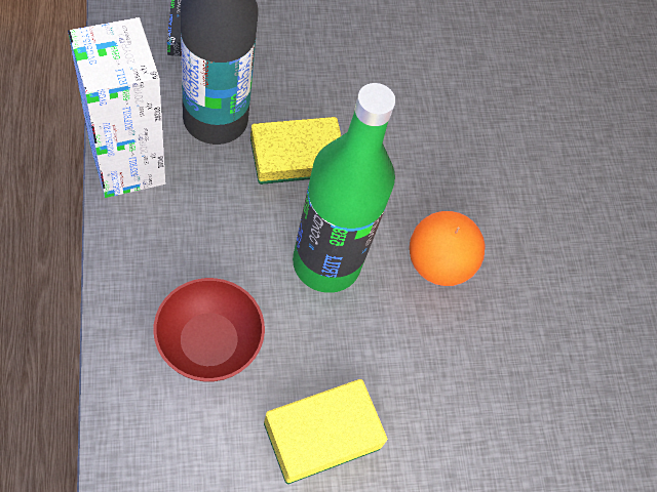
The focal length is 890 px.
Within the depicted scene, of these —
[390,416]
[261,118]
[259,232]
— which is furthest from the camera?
[261,118]

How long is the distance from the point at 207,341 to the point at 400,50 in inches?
17.94

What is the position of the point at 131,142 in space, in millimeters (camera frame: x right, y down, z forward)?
(-198, -104, 897)

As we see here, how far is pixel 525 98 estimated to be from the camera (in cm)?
111.2

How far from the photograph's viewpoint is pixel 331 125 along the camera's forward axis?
102.1 cm

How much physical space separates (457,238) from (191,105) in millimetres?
321

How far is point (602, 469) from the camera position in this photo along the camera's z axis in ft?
2.99

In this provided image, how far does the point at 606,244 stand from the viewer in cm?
103.2

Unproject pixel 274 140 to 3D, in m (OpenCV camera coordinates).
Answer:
(-0.061, -0.118, 1.001)

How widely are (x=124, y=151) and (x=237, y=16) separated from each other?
18.0 centimetres

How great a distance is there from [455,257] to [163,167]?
0.33 m

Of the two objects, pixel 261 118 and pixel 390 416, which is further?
pixel 261 118

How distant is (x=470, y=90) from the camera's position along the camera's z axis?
1.11m

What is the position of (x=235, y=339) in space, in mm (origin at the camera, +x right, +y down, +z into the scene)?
(-95, 97, 916)

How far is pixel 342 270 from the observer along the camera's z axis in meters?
0.91

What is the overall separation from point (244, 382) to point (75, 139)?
1.23m

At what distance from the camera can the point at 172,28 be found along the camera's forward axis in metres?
1.05

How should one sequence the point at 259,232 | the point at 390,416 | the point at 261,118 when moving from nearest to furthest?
the point at 390,416 → the point at 259,232 → the point at 261,118

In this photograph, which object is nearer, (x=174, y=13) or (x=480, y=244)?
(x=480, y=244)

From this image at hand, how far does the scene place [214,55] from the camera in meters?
0.88

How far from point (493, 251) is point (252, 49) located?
0.35 m

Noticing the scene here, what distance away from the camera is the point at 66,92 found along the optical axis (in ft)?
6.64

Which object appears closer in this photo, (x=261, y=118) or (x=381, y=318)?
(x=381, y=318)
